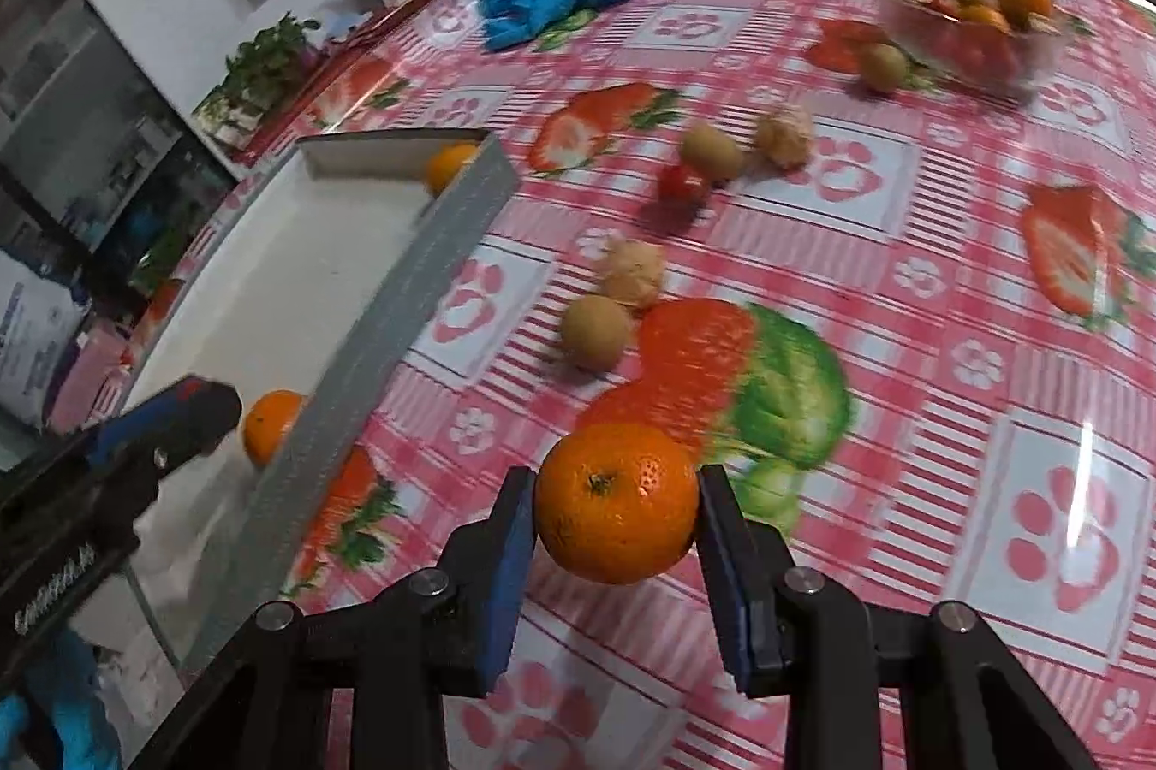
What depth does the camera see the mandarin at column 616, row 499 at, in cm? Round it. 10
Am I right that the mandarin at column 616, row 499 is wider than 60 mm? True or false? false
